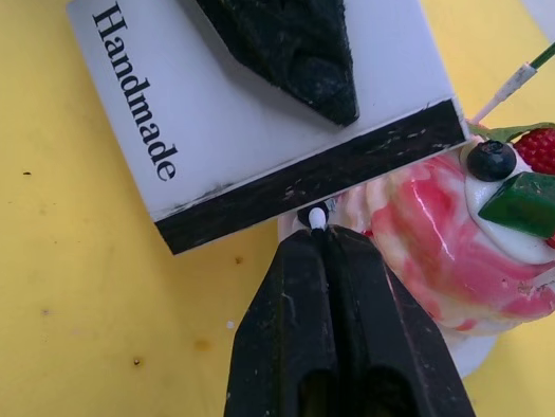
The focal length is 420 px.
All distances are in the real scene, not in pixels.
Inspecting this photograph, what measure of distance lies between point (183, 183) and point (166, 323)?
2.53 inches

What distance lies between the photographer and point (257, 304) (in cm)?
7.2

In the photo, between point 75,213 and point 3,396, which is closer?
point 3,396

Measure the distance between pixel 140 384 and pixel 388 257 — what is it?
0.308 feet

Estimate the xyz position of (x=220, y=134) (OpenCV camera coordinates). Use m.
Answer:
(-0.014, -0.018, 0.103)

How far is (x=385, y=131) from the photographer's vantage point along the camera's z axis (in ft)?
0.313

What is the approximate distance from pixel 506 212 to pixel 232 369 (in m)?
0.103

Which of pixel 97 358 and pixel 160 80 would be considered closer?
pixel 160 80

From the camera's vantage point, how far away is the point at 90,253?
0.485 ft

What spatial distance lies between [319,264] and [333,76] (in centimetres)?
4.1

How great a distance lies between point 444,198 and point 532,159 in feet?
0.112

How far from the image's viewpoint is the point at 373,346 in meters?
0.061

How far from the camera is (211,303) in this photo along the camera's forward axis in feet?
0.517

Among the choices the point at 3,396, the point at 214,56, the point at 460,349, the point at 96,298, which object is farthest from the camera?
the point at 460,349

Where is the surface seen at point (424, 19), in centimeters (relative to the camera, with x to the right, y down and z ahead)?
(3.3, -4.2, 9.0)

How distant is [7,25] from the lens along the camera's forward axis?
17.2 cm

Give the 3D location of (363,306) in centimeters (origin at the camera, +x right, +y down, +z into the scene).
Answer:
(1.4, 1.6, 6.7)

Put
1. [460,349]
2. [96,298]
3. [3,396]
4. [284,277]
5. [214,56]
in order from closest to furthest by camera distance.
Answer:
[284,277] < [214,56] < [3,396] < [96,298] < [460,349]

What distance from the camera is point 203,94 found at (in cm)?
10.3

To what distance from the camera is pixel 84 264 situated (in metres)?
0.146

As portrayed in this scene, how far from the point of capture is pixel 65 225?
0.487 ft

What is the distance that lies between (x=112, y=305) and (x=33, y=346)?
0.026 metres

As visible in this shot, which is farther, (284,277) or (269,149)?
(269,149)
